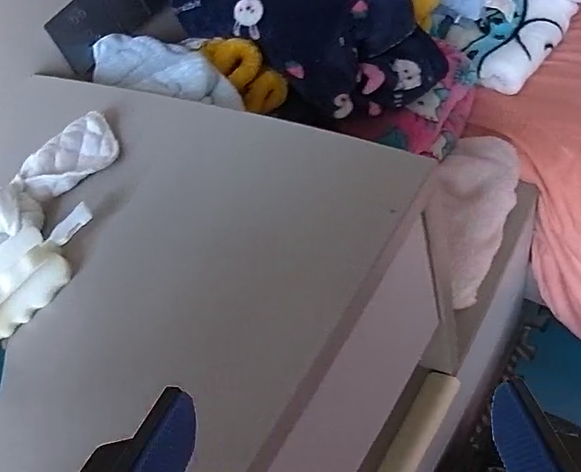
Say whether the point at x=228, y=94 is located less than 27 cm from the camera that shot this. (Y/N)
N
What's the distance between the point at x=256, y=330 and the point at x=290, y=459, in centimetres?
About 6.6 cm
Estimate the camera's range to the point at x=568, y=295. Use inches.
About 27.6 in
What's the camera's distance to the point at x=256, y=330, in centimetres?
About 24.5 cm
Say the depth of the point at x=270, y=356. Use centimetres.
About 23.5 cm
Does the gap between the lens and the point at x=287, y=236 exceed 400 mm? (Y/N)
N
